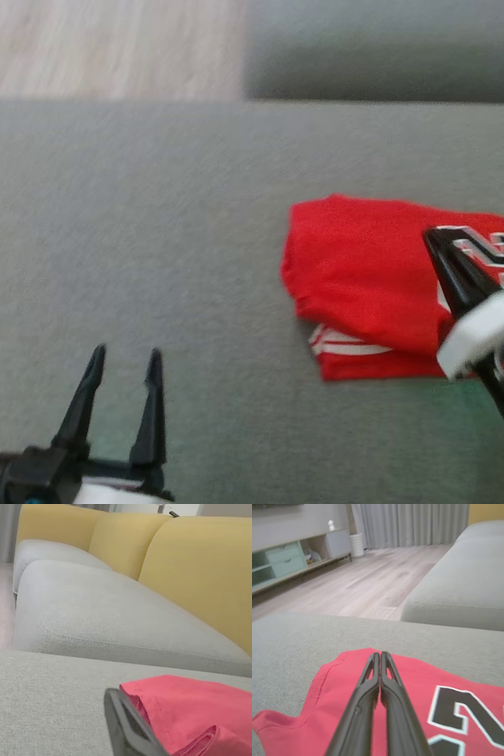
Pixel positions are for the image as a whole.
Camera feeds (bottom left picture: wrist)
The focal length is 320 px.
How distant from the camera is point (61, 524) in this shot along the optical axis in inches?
113.21

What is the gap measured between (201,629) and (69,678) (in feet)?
1.970

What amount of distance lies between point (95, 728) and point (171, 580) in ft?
4.035

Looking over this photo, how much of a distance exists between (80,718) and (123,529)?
196.9 cm

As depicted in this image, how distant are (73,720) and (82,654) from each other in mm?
392

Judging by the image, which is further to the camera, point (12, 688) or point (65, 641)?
point (65, 641)

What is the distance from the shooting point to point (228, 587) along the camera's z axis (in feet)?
3.643

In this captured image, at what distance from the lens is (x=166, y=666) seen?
74.9 centimetres

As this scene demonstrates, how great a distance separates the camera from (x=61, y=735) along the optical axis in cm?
26.7

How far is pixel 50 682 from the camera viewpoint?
0.356 metres

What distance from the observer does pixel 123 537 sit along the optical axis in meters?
2.091

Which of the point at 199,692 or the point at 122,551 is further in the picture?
the point at 122,551

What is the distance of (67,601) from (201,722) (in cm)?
60.8

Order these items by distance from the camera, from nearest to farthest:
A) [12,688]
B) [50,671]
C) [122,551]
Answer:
[12,688]
[50,671]
[122,551]

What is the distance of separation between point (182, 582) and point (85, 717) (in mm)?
1127

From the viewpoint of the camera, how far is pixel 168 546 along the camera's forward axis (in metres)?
1.557

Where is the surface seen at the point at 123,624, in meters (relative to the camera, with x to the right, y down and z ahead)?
(-0.008, -0.012, 0.782)

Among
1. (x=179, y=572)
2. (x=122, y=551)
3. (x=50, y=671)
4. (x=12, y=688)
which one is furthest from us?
(x=122, y=551)

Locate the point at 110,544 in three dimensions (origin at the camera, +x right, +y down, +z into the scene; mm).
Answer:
(-118, -578, 2318)

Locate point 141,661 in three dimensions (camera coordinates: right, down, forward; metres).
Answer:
(0.031, 0.069, 0.729)

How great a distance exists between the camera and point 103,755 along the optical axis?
259 mm

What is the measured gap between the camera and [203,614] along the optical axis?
3.933 feet

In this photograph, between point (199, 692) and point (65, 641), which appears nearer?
point (199, 692)
